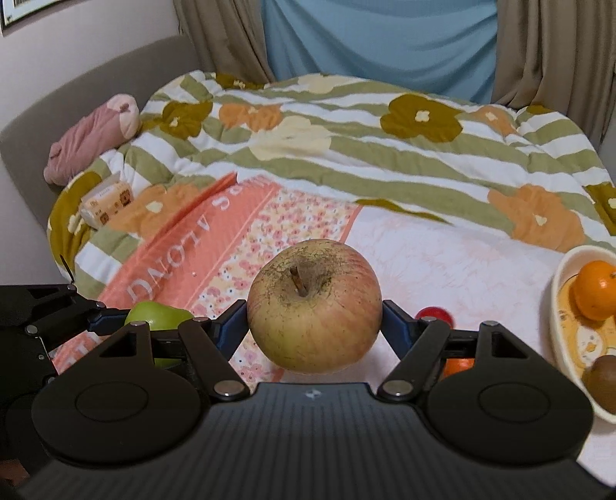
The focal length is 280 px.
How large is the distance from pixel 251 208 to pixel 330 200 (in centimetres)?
9.5

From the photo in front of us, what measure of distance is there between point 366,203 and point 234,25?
1165 millimetres

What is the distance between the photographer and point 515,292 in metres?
0.221

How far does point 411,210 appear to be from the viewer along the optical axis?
1.887ft

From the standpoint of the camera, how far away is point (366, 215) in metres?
0.317

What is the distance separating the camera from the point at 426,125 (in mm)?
758

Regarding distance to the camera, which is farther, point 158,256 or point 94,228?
point 94,228

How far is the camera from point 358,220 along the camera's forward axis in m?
0.309

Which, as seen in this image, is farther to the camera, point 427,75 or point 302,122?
point 427,75

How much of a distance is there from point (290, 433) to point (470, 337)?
2.69 inches

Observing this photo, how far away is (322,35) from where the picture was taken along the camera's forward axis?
3.854ft

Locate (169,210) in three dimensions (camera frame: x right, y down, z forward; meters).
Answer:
(-0.359, -0.064, 0.663)

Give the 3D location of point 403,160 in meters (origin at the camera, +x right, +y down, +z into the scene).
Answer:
(0.231, -0.191, 0.684)

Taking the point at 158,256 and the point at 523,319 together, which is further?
the point at 158,256

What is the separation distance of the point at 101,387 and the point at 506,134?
110.4cm

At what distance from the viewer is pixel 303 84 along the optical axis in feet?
3.662

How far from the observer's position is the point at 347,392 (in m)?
0.056
